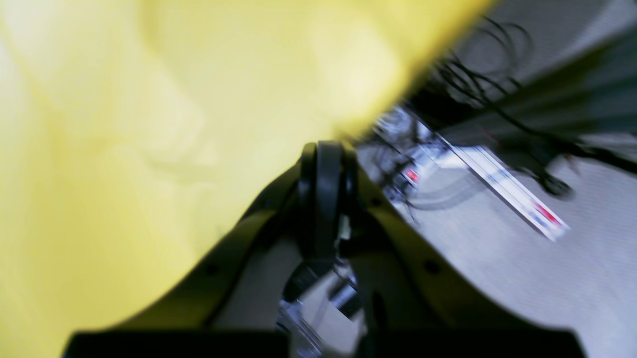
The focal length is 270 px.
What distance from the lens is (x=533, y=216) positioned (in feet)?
2.668

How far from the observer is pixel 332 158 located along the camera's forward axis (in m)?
0.100

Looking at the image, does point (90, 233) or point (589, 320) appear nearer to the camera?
point (90, 233)

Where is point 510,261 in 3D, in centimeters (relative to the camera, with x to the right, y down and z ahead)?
(58.6, 25.1, 84.1)

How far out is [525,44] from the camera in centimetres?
77.5

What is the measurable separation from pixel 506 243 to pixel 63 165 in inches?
40.18

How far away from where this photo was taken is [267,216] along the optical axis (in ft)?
0.274

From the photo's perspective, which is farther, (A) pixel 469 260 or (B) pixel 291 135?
(A) pixel 469 260

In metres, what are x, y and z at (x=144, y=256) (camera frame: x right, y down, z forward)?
(-0.148, 0.062, 0.222)

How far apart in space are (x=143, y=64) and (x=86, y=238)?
0.160m

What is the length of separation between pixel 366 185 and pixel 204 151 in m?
0.144

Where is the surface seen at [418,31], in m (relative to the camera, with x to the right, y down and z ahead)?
(0.055, -0.087, 0.156)

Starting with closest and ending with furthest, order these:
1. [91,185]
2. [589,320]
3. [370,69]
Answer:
[370,69] < [91,185] < [589,320]

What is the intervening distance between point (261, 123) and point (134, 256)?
6.28 inches

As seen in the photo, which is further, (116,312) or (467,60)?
(467,60)

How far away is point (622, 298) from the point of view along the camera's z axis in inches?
30.52

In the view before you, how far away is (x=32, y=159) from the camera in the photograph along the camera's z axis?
23.5cm

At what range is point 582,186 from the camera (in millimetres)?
773

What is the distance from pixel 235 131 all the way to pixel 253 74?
40 mm

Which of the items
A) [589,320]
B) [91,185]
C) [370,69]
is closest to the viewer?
[370,69]

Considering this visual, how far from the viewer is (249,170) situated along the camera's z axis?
0.621ft

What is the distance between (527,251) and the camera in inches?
32.54
